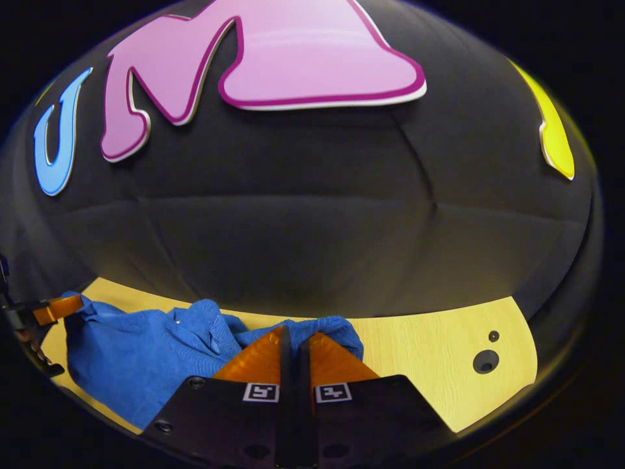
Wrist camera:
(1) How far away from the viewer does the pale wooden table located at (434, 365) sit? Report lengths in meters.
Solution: 0.200
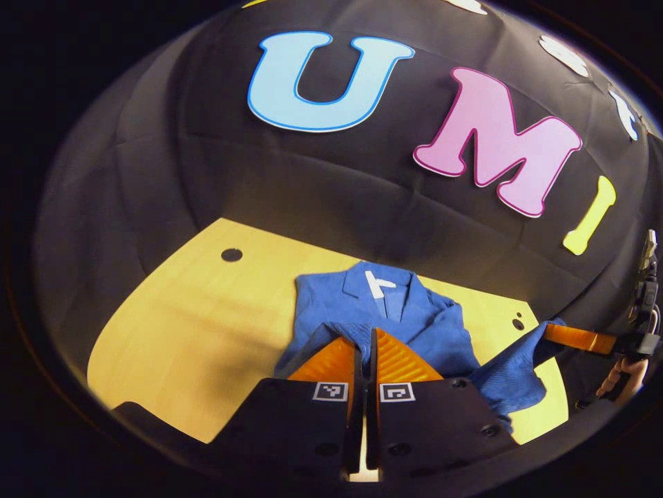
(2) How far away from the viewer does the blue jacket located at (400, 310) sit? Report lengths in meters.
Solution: 0.454
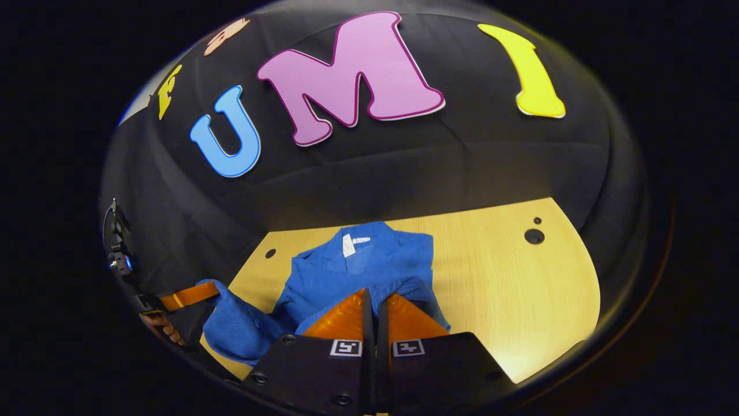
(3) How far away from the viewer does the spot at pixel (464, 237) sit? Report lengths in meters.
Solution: 0.417
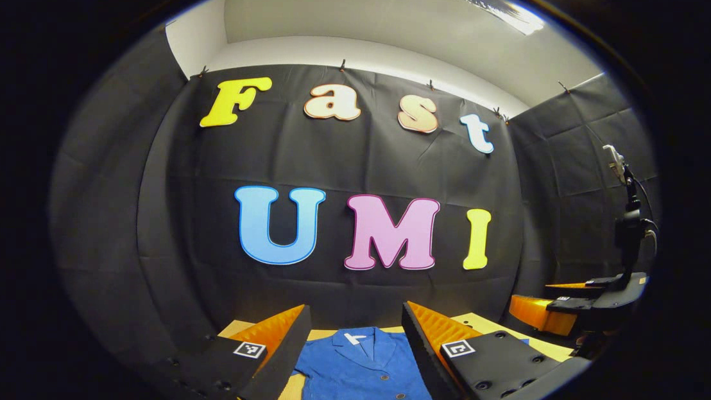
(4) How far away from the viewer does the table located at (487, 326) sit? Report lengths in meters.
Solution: 0.626
